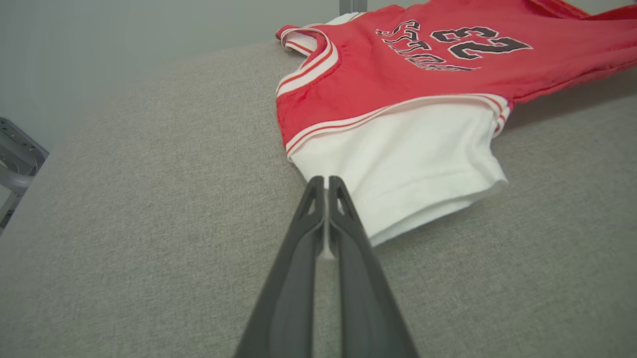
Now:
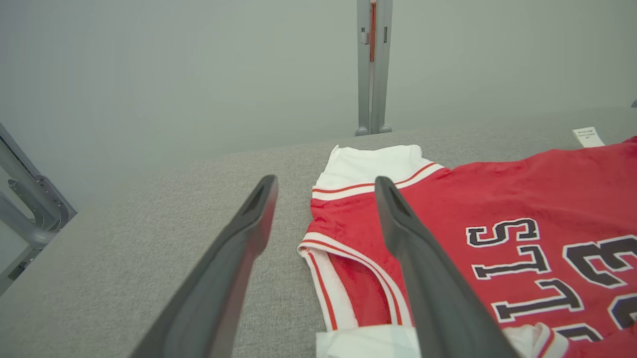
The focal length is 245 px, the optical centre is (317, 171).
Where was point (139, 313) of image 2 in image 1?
[187, 162]
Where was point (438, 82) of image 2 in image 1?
out of view
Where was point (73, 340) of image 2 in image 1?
[128, 193]
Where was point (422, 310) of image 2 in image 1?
on the gripper
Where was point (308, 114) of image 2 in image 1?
[287, 16]
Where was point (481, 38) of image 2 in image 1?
out of view
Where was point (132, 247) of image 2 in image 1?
[154, 124]
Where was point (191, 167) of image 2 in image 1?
[184, 61]
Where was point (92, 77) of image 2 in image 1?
out of view
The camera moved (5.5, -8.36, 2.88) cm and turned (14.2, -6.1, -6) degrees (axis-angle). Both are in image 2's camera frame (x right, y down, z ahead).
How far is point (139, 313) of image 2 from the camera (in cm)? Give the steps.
Match in image 1: (187, 162)
Lens distortion: too large to triangulate
Estimated depth ≈ 19.7 cm
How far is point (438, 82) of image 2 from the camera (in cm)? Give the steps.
Match in image 1: out of view, so can't triangulate
Estimated depth ≈ 67.8 cm
